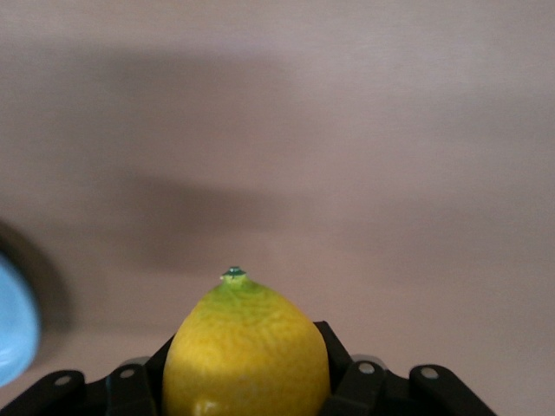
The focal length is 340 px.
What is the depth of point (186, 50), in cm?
23.3
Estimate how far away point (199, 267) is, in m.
0.301
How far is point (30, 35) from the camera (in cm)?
22.7
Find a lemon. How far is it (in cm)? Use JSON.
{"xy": [247, 355], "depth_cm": 10.0}
